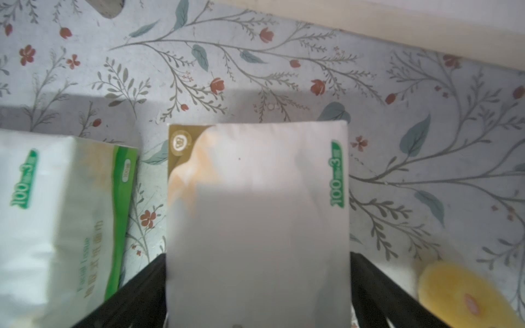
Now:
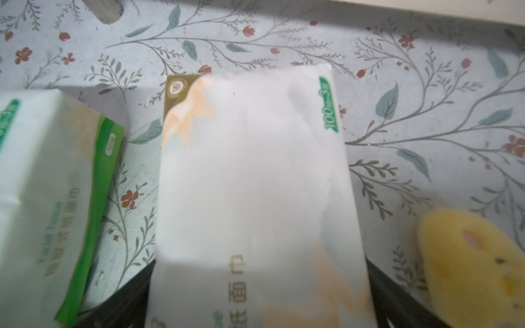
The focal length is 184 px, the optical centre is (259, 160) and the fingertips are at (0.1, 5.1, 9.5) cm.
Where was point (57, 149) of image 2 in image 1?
[79, 193]
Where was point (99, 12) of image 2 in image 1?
[99, 6]
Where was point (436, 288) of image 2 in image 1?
out of view
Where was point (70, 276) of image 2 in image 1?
[104, 291]
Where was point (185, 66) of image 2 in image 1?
[196, 77]
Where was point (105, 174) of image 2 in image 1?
[124, 198]
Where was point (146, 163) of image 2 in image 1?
[160, 184]
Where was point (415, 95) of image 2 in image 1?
[448, 129]
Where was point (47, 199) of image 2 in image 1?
[77, 239]
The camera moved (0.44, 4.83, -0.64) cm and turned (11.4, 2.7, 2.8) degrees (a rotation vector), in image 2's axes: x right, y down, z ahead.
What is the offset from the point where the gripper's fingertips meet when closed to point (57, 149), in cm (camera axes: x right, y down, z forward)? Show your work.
Same point in image 1: (79, 193)
Lens distortion: small
With the camera's turn undone = (79, 193) rotated by (-11.4, -2.7, -2.8) degrees = (51, 246)
Parallax in y = 246 − 149 = 97 px
Pixels from centre = 246 − 160 = 86 px
Depth = (focal length × move down − pixels from centre × move ahead) ÷ parallax = (184 × 4.83 − 86 × (-0.64)) ÷ 97 = (888.72 − (-55.04)) ÷ 97 = 943.76 ÷ 97 = 9.7 cm
Right of the camera = (x − centre x) × depth ÷ focal length = (57 − 259) × 9.7 ÷ 184 = -10.6 cm
Down from the camera = (y − centre y) × depth ÷ focal length = (149 − 160) × 9.7 ÷ 184 = -0.6 cm
From the fingertips = (right, down, depth) − fingertips = (-10.6, -0.6, 9.7) − (0.1, 5.1, 9.5) = (-10.7, -5.7, 0.2) cm
Between the fingers? no
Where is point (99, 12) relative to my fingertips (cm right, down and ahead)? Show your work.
Same point in image 1: (99, 6)
Lens distortion: small
With the camera's turn undone = (99, 6) rotated by (-11.4, -2.7, -2.8) degrees = (99, 62)
Parallax in y = 62 − 12 = 50 px
Pixels from centre = 62 − 160 = -98 px
Depth = (focal length × move down − pixels from centre × move ahead) ÷ parallax = (184 × 4.83 − (-98) × (-0.64)) ÷ 50 = (888.72 − 62.72) ÷ 50 = 826 ÷ 50 = 16.5 cm
Right of the camera ≈ -14.5 cm
Down from the camera ≈ -12.5 cm
From the fingertips = (right, down, depth) − fingertips = (-14.5, -12.5, 16.5) − (0.1, 5.1, 9.5) = (-14.6, -17.6, 7.0) cm
Between the fingers? no
